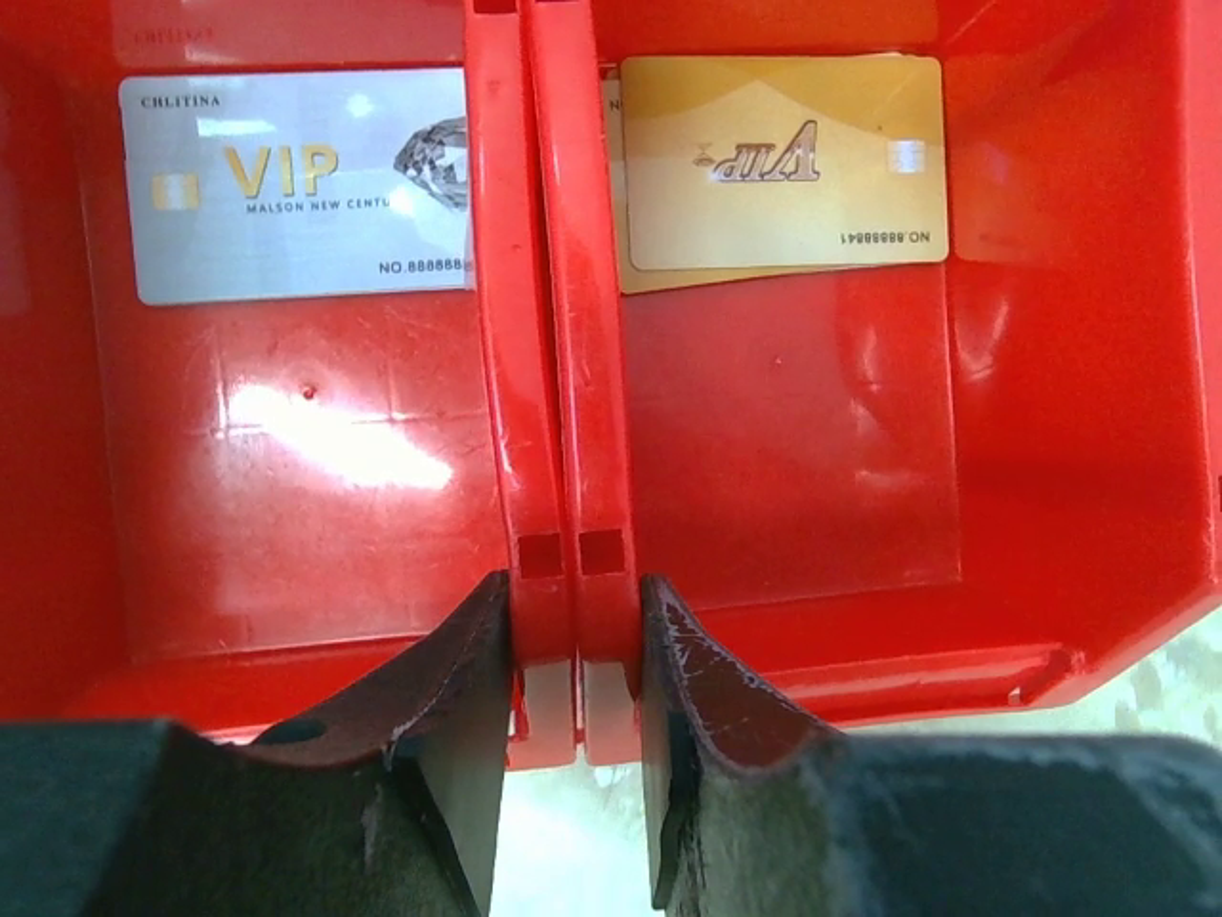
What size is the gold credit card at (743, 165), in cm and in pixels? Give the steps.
Actual size ~ 8.3 cm
Edges: (627, 166), (944, 164)
Apparent size = sqrt((944 - 627)**2 + (166 - 164)**2) = 317 px
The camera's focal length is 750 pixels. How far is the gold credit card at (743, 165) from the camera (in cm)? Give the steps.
Distance from the camera = focal length * actual size / apparent size = 750 * 8.3 / 317 = 19.6 cm
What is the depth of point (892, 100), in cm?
19.0
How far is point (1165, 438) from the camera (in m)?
0.14
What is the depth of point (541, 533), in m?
0.12
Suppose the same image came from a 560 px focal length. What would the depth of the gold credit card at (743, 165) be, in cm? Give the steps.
Distance from the camera = focal length * actual size / apparent size = 560 * 8.3 / 317 = 14.7 cm
